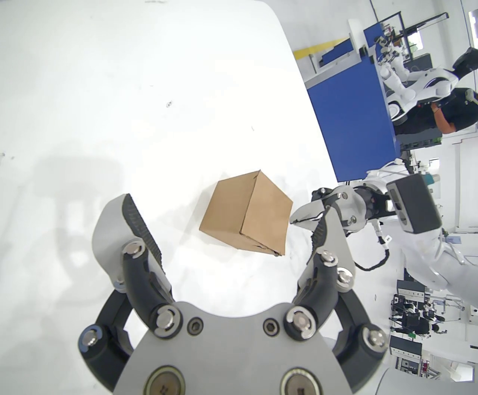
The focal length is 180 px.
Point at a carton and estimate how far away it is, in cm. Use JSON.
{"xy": [245, 213], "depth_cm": 19.2}
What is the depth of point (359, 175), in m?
1.047
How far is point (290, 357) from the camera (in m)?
0.052
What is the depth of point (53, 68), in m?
0.148
